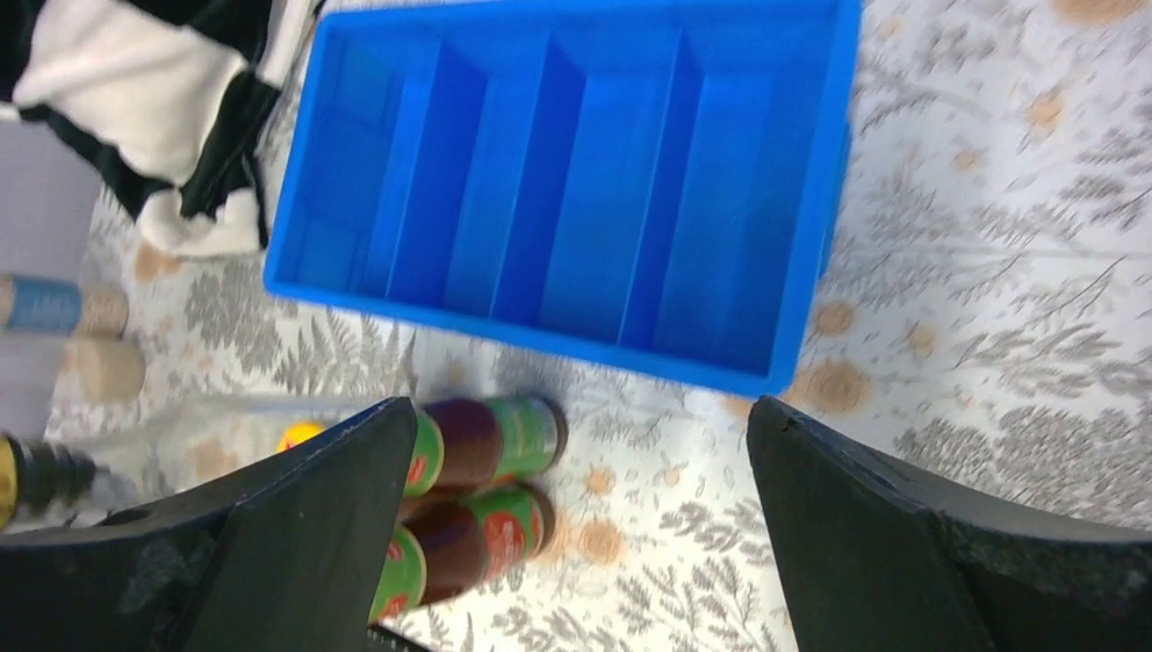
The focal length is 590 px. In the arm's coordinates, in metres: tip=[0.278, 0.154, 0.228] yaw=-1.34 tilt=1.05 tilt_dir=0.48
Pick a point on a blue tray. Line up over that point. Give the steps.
Blue tray: pixel (561, 196)
Where the gripper would land: (732, 404)
Error right in the picture ≈ -0.106 m
Error up in the picture ≈ 0.142 m
Picture right, in the arm's axes = (cos(yaw), sin(yaw)) = (cos(-1.34), sin(-1.34)) = (0.229, -0.973)
Picture up, in the arm's axes = (-sin(yaw), cos(yaw)) = (0.973, 0.229)
Move = error right × picture right + error up × picture up = -0.106 × (0.229, -0.973) + 0.142 × (0.973, 0.229) = (0.114, 0.136) m
New position = tip + move = (0.278, 0.154) + (0.114, 0.136) = (0.392, 0.290) m
Length of the move = √(0.114² + 0.136²) = 0.177 m
Lined up before moving (within 0.02 m)? 0.177 ≥ 0.02, so no
